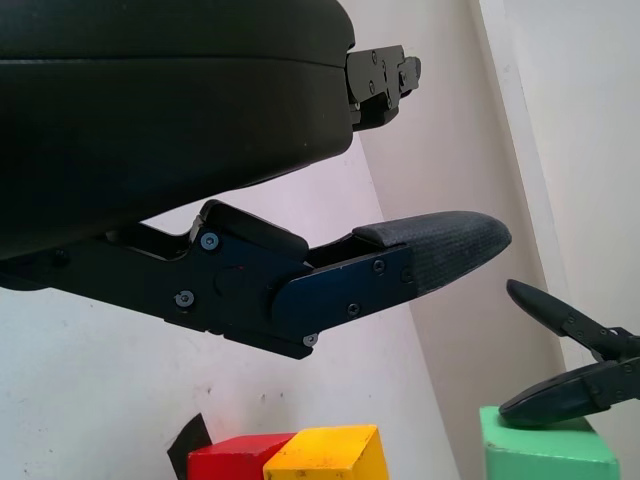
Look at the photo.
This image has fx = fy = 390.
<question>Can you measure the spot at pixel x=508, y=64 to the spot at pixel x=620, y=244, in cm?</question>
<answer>31</answer>
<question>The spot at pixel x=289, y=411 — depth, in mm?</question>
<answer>293</answer>
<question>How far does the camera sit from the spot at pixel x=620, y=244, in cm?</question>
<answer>57</answer>
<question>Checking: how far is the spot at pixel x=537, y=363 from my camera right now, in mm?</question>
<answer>607</answer>
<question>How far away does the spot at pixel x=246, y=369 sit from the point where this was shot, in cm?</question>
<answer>26</answer>
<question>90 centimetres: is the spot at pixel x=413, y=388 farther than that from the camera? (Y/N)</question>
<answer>N.</answer>
